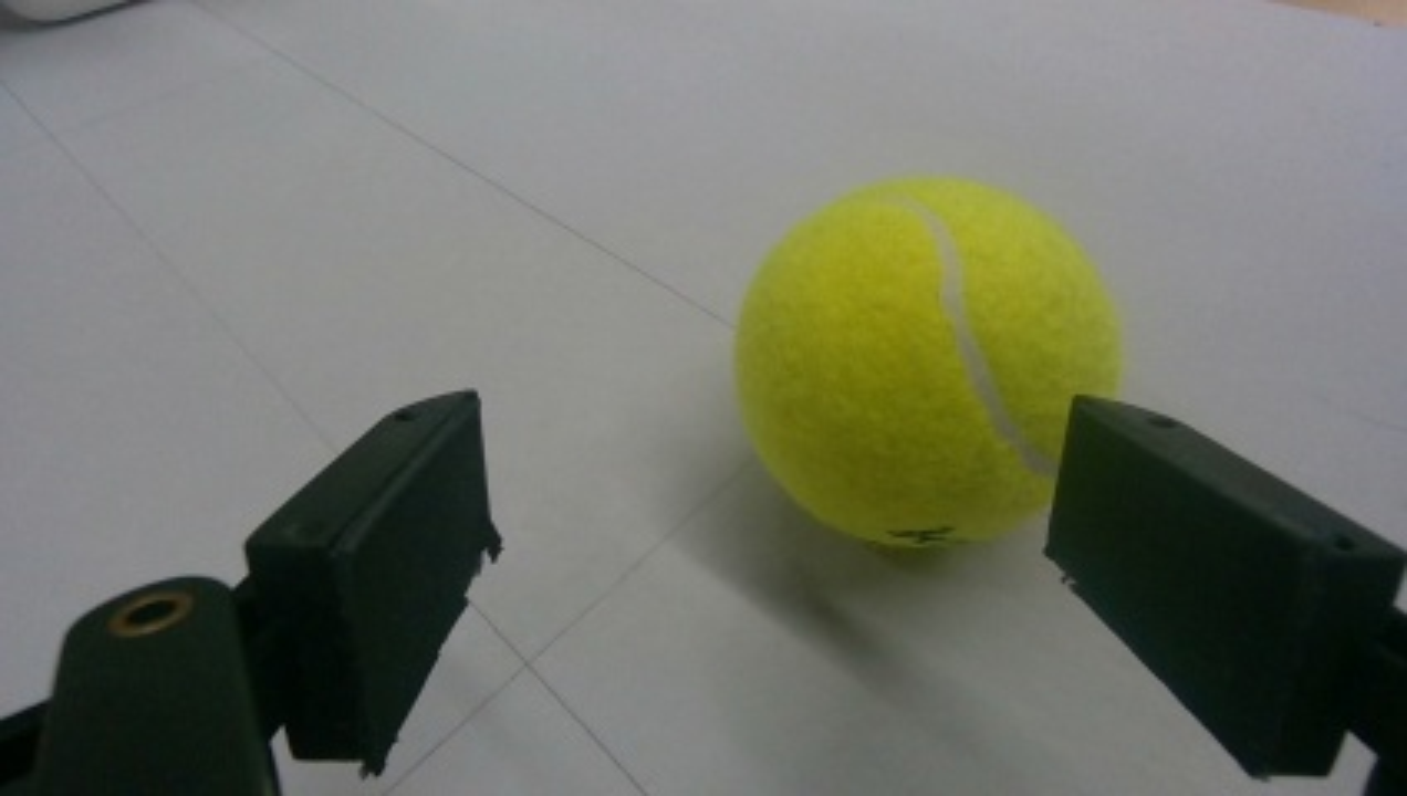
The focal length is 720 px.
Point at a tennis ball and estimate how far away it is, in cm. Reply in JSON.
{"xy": [930, 323], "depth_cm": 10.7}
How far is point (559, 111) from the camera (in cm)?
27.3
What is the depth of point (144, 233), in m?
0.23
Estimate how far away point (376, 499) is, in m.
0.07
